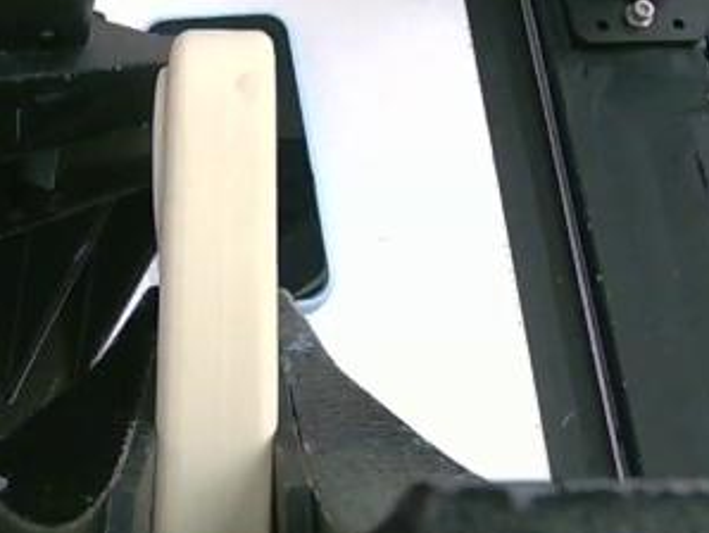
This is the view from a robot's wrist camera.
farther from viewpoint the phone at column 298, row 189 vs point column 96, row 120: the phone at column 298, row 189
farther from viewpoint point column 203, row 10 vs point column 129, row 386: point column 203, row 10
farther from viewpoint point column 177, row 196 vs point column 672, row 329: point column 672, row 329
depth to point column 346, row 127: 45 centimeters
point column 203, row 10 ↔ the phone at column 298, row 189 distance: 11 centimeters
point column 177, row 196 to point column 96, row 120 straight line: 3 centimeters
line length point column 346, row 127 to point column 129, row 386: 36 centimeters
